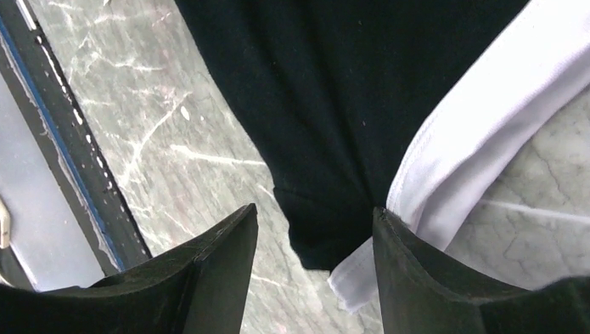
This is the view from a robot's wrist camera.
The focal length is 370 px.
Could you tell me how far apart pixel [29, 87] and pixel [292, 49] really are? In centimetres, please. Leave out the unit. 32.1
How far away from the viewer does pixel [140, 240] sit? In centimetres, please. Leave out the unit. 32.6
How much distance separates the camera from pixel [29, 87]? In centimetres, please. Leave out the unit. 35.7
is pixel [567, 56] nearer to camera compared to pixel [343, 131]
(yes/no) yes
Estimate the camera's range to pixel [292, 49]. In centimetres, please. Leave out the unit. 14.6
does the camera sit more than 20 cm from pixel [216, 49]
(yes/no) no
